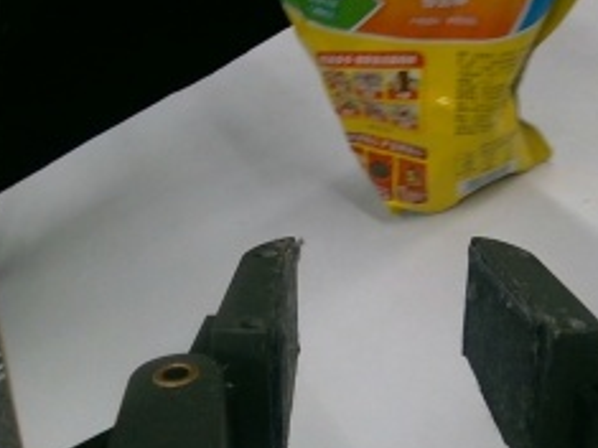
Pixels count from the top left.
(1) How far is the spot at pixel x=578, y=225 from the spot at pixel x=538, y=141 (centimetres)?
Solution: Estimated: 5.0 cm.
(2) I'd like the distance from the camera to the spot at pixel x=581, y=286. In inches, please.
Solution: I'd estimate 9.6 in.
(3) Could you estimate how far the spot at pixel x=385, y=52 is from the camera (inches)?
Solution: About 9.5 in from the camera.
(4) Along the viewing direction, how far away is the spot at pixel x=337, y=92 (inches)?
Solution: About 10.6 in from the camera.
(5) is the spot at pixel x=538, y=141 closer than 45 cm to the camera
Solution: yes
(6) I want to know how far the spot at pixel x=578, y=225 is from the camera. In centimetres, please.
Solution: It's about 26.7 cm away.
